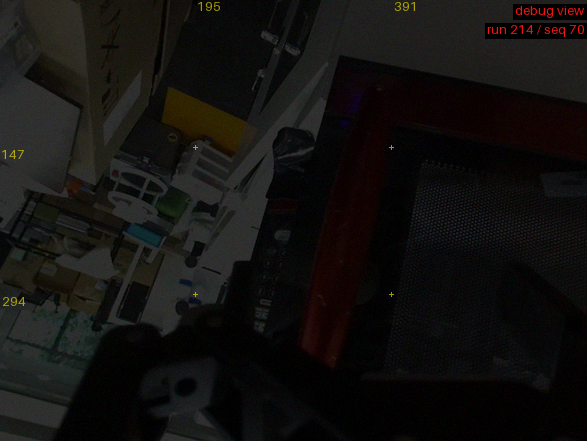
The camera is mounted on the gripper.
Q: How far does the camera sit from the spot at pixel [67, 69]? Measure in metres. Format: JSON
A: {"estimate_m": 0.928}
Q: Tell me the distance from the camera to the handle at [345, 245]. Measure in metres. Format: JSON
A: {"estimate_m": 0.236}
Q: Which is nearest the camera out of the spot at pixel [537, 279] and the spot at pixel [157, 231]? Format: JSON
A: {"estimate": "spot at pixel [537, 279]"}
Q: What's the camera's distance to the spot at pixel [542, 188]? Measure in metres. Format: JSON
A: {"estimate_m": 0.292}
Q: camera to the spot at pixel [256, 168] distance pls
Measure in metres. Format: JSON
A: {"estimate_m": 0.748}
